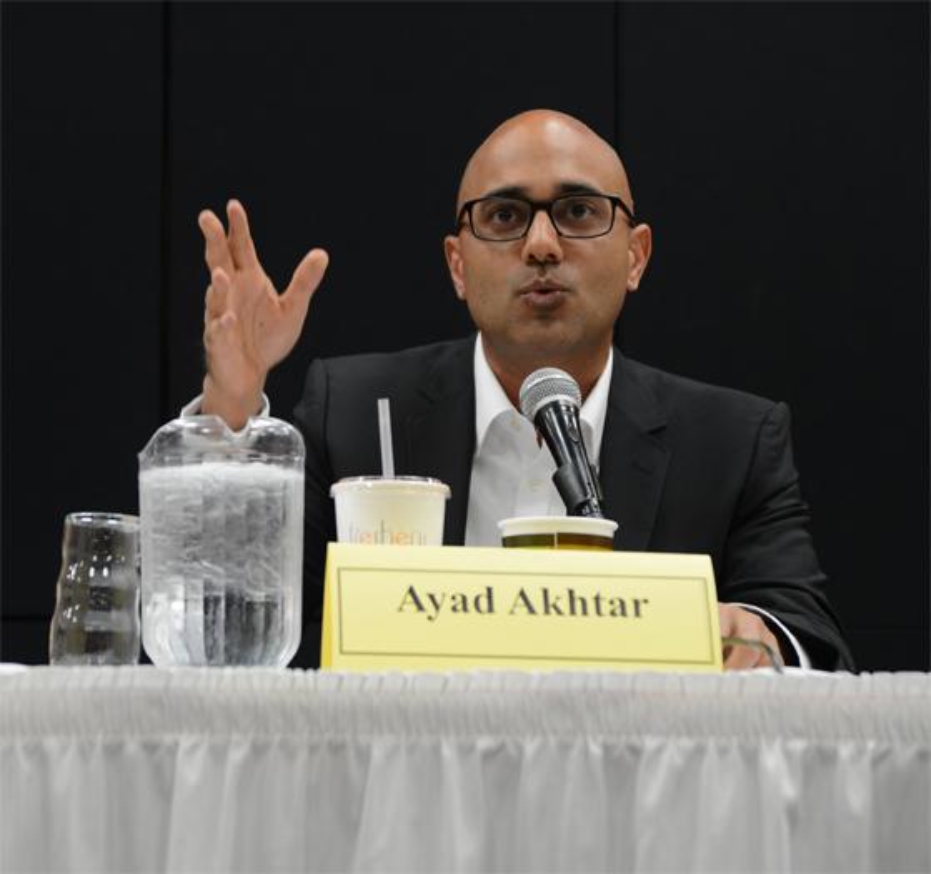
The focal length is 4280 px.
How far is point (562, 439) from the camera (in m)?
3.347
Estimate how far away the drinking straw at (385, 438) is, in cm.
336.0
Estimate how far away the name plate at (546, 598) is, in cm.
298.1
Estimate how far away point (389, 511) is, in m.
3.203
